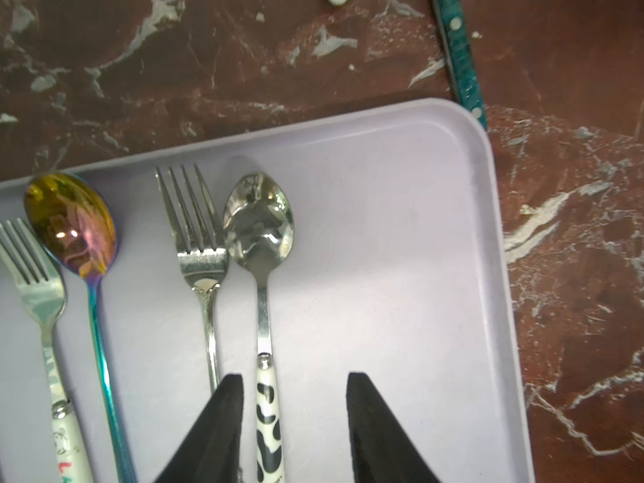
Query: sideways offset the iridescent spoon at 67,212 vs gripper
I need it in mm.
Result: From here, 108 mm to the left.
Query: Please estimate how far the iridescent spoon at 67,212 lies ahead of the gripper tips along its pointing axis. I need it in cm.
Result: 6.4 cm from the fingertips.
